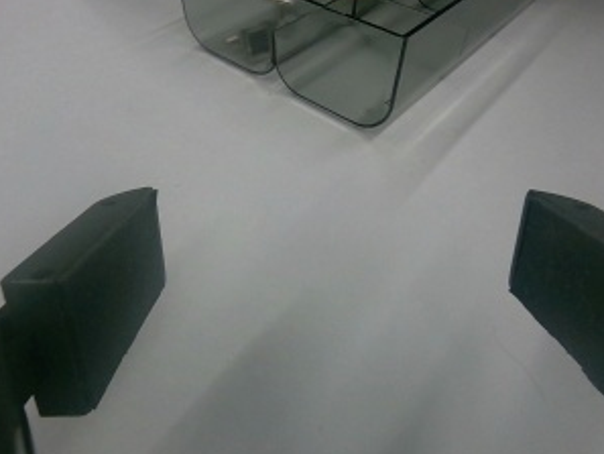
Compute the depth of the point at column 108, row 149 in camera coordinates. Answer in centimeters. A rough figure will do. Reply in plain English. The z-distance from the camera to the point at column 108, row 149 is 17 cm.
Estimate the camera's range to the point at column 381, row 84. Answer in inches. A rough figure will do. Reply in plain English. The camera sees the point at column 381, row 84 at a depth of 7 in.
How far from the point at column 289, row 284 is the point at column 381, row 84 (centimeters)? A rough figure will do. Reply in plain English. The vector from the point at column 381, row 84 to the point at column 289, row 284 has a length of 8 cm.
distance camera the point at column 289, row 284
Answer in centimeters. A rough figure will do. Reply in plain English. From the lens, the point at column 289, row 284 is about 14 cm away.
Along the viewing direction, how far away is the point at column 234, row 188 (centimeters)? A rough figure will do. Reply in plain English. Seen from the camera, the point at column 234, row 188 lies at a depth of 16 cm.
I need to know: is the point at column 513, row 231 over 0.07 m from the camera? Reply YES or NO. YES
